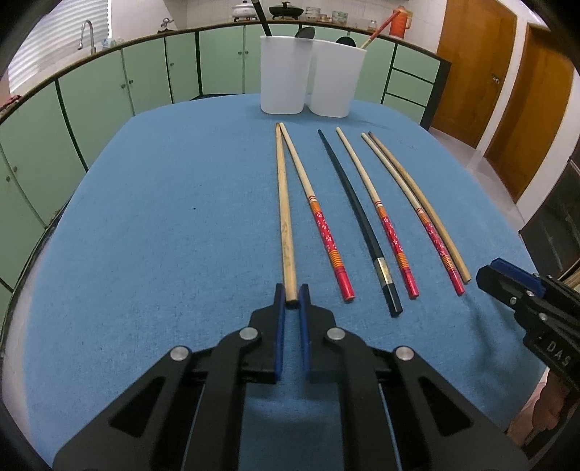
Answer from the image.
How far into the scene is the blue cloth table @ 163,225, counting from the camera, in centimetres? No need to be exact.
16cm
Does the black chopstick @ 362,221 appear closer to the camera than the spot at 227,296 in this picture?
No
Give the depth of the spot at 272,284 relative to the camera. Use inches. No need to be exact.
5in
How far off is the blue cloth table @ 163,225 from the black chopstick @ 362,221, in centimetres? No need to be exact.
16cm
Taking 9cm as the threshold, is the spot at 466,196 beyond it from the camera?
Yes
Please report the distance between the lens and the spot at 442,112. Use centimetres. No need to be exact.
173cm
